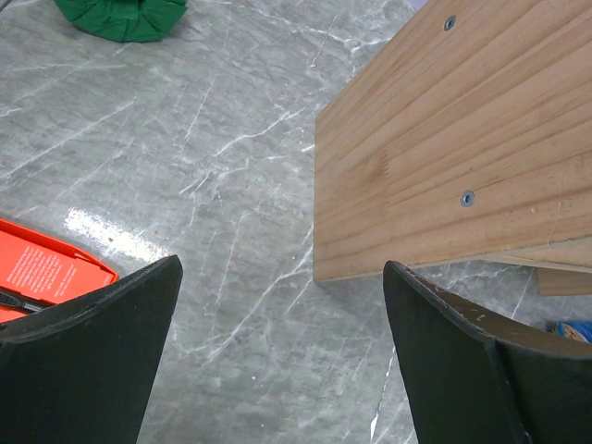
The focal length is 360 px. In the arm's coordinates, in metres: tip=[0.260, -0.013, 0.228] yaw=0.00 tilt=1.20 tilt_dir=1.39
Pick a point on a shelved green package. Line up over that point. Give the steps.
Shelved green package: at (120, 20)
Where the gripper would land: (189, 298)
Offset right in the image ≈ -0.094 m
Offset up in the image ≈ 0.252 m
Image right, in the arm's axes = (cos(yaw), sin(yaw)) = (cos(0.00), sin(0.00)) = (1.000, 0.000)
Image up, in the arm's axes = (-sin(yaw), cos(yaw)) = (0.000, 1.000)
Move = offset right × image right + offset up × image up = -0.094 × (1.000, 0.000) + 0.252 × (0.000, 1.000) = (-0.094, 0.252) m
Target = tip + move = (0.260, -0.013) + (-0.094, 0.252) = (0.166, 0.239) m
Distance to move = √((-0.094)² + 0.252²) = 0.269 m
Lined up before moving (within 0.02 m)? 0.269 ≥ 0.02, so no
